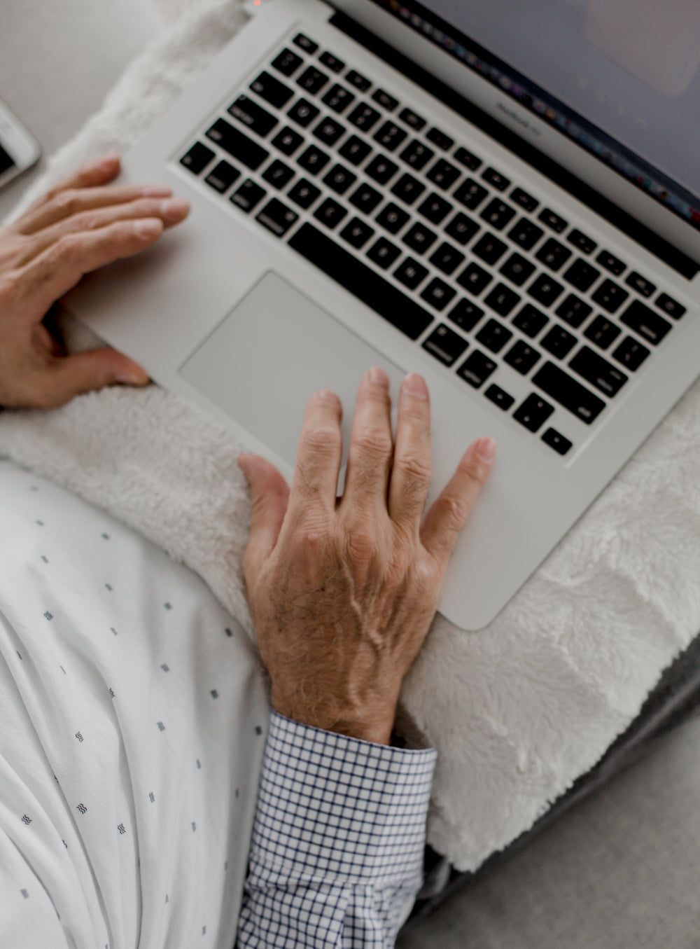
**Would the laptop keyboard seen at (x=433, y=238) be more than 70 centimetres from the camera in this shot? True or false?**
false

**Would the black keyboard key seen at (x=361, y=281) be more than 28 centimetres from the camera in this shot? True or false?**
true

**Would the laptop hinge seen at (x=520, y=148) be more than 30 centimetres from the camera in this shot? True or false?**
true

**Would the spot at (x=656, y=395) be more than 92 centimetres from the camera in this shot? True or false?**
false

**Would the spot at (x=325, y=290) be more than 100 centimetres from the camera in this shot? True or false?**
false

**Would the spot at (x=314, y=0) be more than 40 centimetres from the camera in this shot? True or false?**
true

